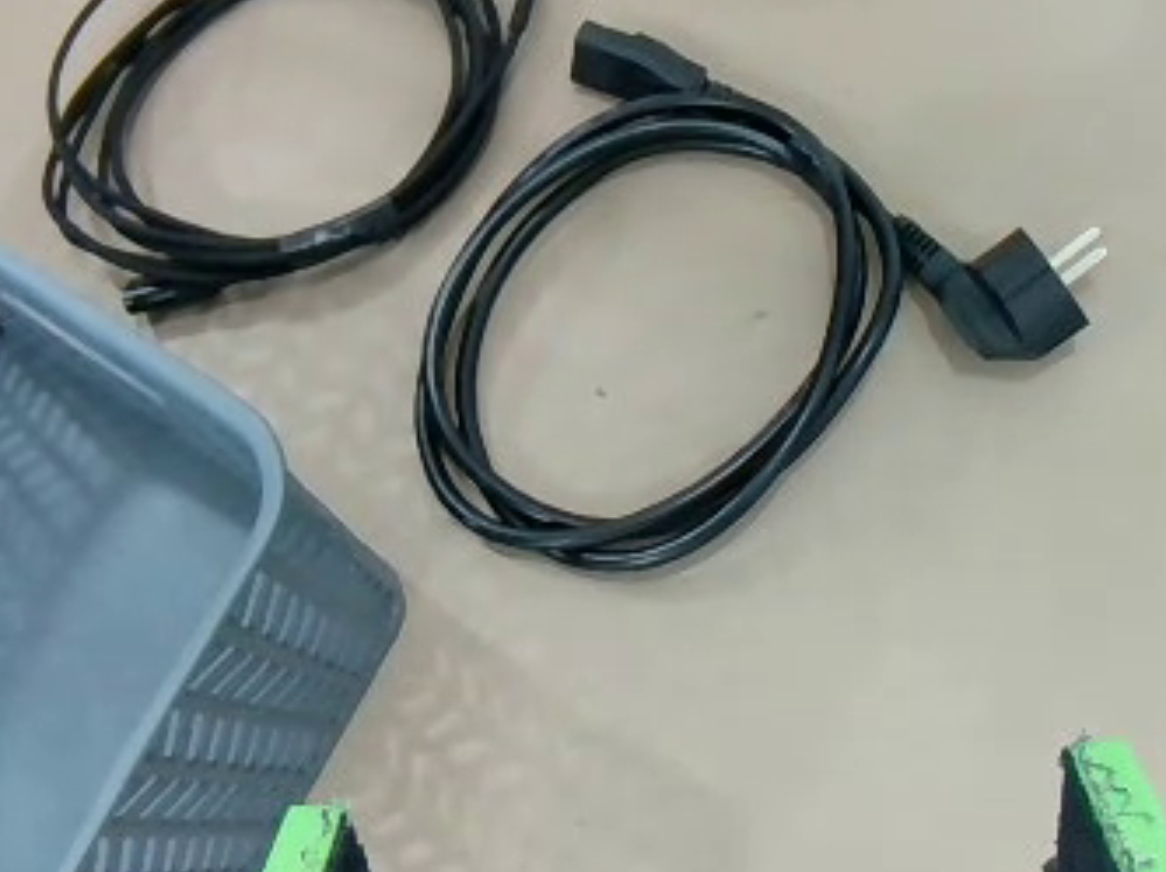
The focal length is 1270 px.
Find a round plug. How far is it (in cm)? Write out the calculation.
Pixel: (1010, 299)
Edges: (998, 359), (1003, 240)
Size in the image = sqrt((1003 - 998)^2 + (359 - 240)^2) = 119 px
Real size: about 3.6 cm
Depth = focal length * real size / size in the image = 1270 * 3.6 / 119 = 38.4 cm
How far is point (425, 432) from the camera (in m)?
0.388
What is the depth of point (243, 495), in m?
0.391
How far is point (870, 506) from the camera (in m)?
0.381
